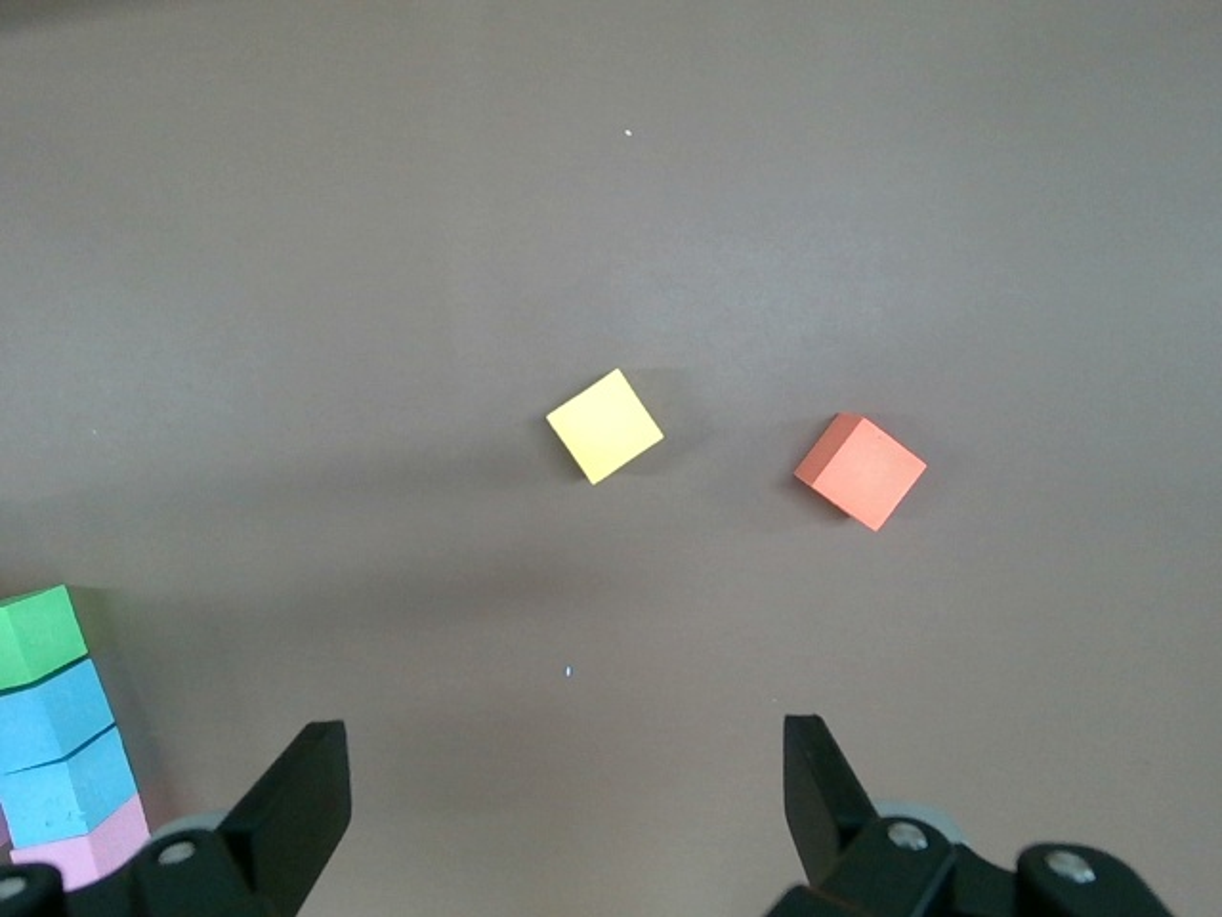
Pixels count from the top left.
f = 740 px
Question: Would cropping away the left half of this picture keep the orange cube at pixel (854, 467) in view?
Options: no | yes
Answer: yes

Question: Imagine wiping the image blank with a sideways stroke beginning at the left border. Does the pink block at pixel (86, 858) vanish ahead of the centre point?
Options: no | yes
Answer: yes

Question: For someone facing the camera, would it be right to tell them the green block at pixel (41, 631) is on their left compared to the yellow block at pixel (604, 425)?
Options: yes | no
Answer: no

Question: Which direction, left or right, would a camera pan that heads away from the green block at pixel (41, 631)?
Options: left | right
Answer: right

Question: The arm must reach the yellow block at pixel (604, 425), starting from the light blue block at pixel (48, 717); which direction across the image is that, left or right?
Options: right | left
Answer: right

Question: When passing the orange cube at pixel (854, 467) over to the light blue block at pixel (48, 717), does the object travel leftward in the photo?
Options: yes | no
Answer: yes

